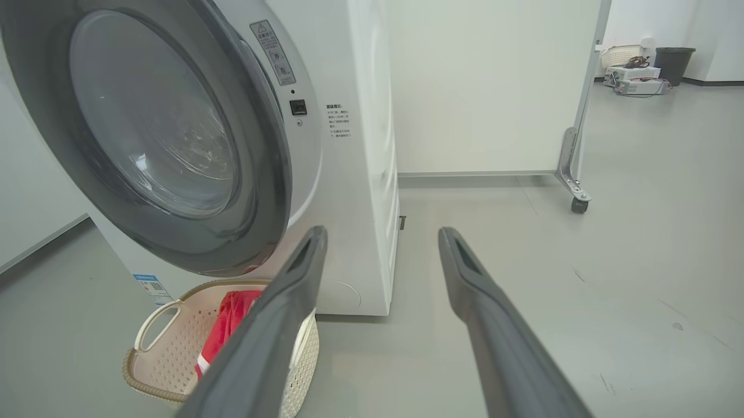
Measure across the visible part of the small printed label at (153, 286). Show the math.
Real size ≈ 8.8 cm
Opposite edges: (143, 274), (165, 302)
Size in pixels = √((165 - 143)² + (302 - 274)²) = 36 px
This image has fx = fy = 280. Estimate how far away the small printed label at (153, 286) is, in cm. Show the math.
Depth = focal length × real size / size in pixels = 280 × 8.8 / 36 = 68.4 cm
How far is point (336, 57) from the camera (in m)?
0.353
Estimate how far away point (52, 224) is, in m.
0.988
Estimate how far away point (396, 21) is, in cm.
84.5
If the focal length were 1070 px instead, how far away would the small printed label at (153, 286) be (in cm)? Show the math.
Depth = focal length × real size / size in pixels = 1070 × 8.8 / 36 = 261.6 cm
